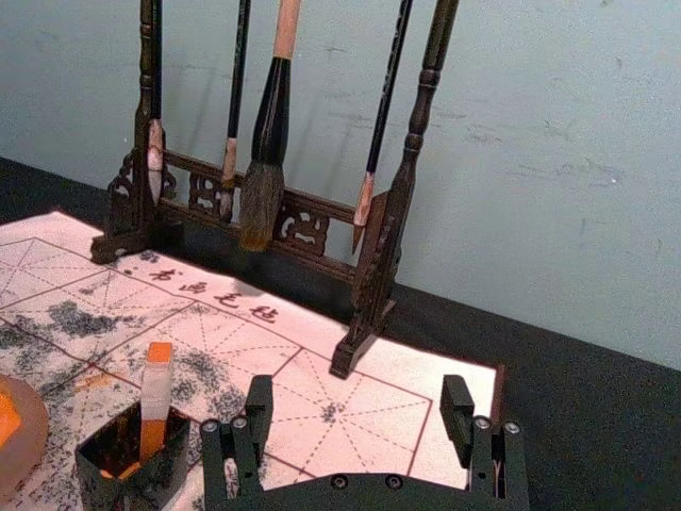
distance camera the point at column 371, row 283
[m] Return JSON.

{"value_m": 0.294}

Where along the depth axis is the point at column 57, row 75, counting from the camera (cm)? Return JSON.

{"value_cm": 55.0}

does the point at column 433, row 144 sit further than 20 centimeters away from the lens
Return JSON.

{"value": true}

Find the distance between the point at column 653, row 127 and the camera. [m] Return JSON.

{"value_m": 0.341}

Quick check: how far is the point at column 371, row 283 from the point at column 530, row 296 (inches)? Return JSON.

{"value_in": 8.1}

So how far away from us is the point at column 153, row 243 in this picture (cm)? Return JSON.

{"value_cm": 42.7}

